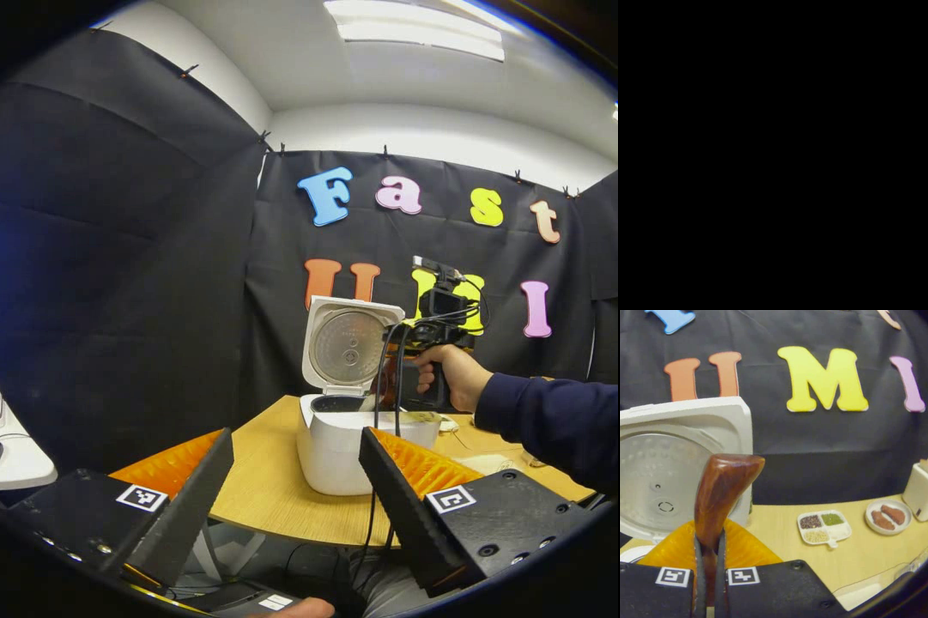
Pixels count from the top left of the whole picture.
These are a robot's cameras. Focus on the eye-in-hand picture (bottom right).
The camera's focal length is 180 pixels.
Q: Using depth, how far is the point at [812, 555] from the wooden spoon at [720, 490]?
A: 43.6 centimetres
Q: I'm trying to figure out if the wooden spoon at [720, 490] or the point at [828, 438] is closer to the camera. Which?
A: the wooden spoon at [720, 490]
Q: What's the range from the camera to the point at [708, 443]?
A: 16.0 centimetres
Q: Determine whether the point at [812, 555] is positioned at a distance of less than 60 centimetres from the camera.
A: yes
